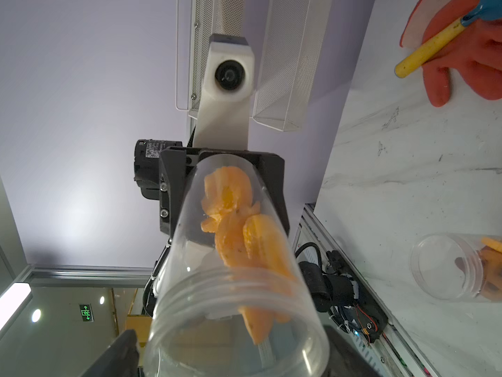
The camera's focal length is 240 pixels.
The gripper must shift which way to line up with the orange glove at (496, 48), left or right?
Right
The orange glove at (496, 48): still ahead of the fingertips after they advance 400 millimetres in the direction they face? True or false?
False
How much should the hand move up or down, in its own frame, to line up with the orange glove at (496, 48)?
Up 118 millimetres
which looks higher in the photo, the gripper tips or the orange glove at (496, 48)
The orange glove at (496, 48)
